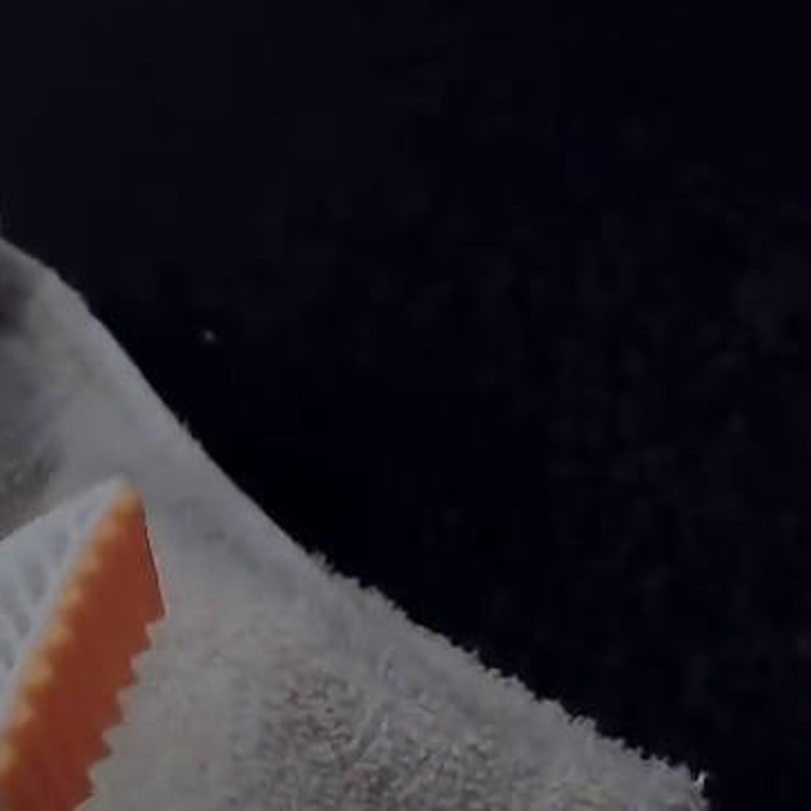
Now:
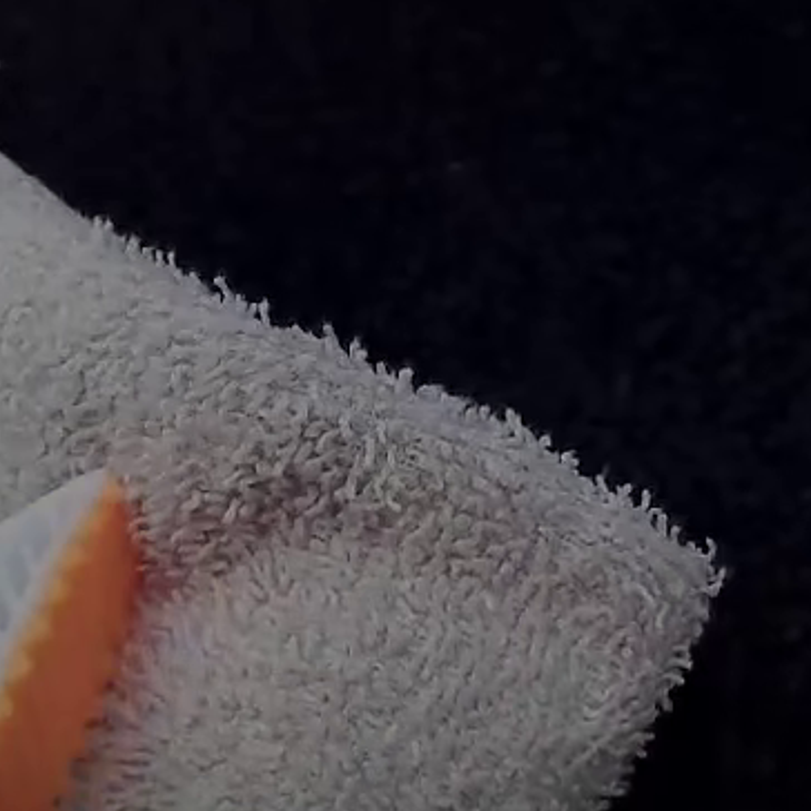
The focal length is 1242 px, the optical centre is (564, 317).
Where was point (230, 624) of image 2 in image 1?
out of view
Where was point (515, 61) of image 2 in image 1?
[697, 351]
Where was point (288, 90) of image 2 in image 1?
[497, 378]
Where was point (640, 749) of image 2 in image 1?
out of view
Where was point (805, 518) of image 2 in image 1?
out of view
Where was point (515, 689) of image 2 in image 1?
out of view
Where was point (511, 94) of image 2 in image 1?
[696, 384]
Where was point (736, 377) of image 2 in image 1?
out of view
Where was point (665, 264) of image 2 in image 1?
out of view
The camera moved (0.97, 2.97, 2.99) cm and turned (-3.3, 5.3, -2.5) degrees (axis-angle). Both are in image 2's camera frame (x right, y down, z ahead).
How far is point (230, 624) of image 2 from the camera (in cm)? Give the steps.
Same point in image 1: out of view, so can't triangulate
Depth ~ 12.2 cm
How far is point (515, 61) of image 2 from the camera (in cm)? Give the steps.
Same point in image 1: (697, 351)
Lens distortion: small
With the camera's turn undone = (697, 351) rotated by (3.3, -5.3, 2.5) degrees = (582, 283)
Disparity in y = 283 - 61 = 222 px
Pixels from centre = 283 - 317 = -34 px
Depth = (focal length * move down - pixels from centre * move ahead) / disparity = (1242 * 2.97 - (-34) * 2.99) / 222 = (3688.74 - (-101.66)) / 222 = 3790.4 / 222 = 17.1 cm
